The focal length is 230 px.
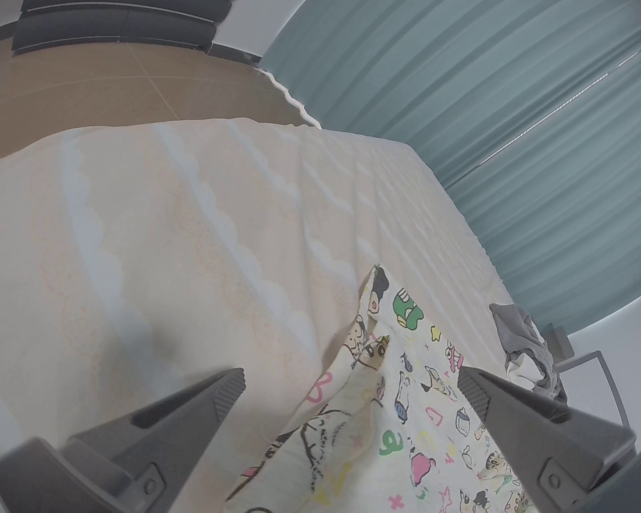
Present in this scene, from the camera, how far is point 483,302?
50.7cm

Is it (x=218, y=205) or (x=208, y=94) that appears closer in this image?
(x=218, y=205)

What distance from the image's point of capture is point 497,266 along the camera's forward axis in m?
1.31

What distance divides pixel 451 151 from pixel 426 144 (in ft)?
0.55

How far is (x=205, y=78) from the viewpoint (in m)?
1.05

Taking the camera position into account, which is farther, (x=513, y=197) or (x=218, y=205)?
(x=513, y=197)

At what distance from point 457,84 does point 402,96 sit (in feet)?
1.16

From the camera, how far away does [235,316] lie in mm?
126

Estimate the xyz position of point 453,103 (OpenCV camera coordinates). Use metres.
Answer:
(0.766, -0.930, 1.061)

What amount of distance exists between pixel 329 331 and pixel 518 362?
0.56 m

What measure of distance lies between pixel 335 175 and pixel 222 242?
0.21 metres

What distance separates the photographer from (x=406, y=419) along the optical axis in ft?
0.41

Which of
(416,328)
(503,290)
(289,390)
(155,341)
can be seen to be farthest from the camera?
(503,290)

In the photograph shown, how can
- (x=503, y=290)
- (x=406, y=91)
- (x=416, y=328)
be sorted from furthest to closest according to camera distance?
(x=406, y=91), (x=503, y=290), (x=416, y=328)

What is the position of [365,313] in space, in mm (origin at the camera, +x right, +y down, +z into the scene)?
(38, 49, 189)

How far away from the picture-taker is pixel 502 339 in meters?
0.48

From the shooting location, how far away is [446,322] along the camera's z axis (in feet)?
0.98

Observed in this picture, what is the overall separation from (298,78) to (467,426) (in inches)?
81.96

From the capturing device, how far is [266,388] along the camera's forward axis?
0.11 metres

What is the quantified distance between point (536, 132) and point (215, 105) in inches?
68.90

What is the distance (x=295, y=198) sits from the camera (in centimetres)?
22.1

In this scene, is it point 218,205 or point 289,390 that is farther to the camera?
point 218,205

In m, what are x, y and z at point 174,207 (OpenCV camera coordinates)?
(-0.096, -0.032, 0.136)
